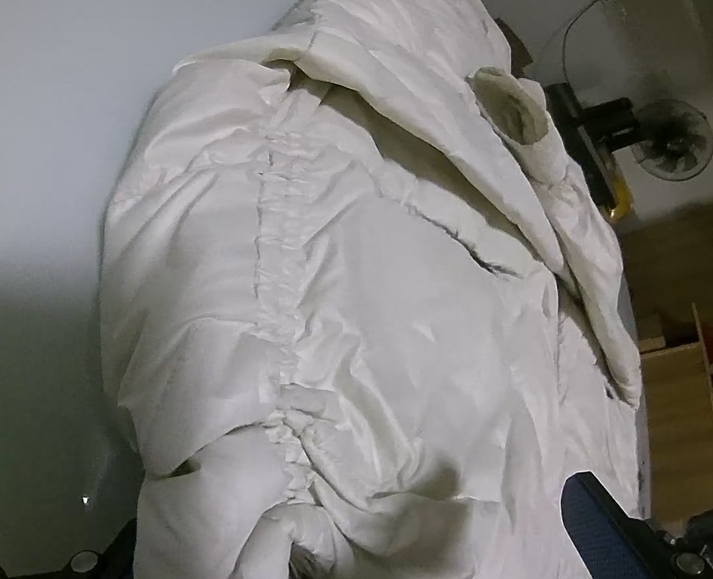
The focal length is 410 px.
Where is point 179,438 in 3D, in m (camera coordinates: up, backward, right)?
(-0.031, -0.080, -0.040)

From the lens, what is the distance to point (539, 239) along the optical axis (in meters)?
0.261

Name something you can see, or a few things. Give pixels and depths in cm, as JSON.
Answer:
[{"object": "fan", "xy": [670, 141], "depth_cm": 145.3}, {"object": "wooden box", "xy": [680, 413], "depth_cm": 136.3}, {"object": "white puffy jacket", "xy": [397, 306], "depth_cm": 15.0}]

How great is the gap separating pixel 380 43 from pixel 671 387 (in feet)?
6.541

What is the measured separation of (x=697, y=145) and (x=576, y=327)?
1.935m

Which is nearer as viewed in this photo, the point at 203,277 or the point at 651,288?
the point at 203,277

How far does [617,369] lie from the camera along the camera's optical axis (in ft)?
1.182

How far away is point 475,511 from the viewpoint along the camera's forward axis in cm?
12.4

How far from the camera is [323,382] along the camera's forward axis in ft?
0.376

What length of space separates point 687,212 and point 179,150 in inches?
120.32

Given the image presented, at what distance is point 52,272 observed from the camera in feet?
0.322

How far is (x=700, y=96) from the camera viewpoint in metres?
1.445

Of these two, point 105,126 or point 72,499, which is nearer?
point 72,499

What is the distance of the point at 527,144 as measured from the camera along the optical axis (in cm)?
28.0

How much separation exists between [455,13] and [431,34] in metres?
0.137

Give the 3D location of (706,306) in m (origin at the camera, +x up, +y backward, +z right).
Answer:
(-0.005, -1.728, 1.991)

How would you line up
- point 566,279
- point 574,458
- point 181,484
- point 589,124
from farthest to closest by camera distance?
point 589,124 > point 566,279 > point 574,458 > point 181,484

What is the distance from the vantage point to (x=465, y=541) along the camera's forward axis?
0.369 feet
